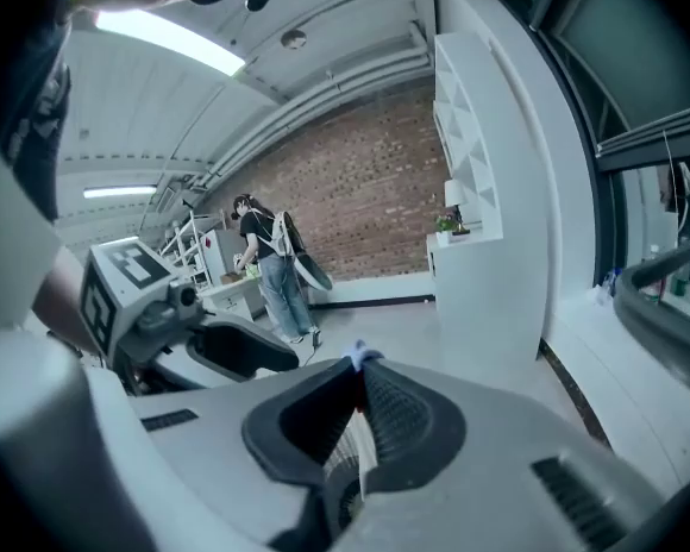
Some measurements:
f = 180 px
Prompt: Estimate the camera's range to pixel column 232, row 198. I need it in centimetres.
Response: Around 275.4 cm

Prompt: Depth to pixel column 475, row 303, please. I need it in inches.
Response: Around 30.0 in

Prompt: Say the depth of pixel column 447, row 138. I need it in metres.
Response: Around 1.093 m

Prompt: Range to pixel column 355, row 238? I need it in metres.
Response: Around 2.092 m

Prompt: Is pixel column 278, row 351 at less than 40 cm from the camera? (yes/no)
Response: Yes

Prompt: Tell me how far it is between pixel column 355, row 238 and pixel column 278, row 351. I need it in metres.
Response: Around 1.999 m

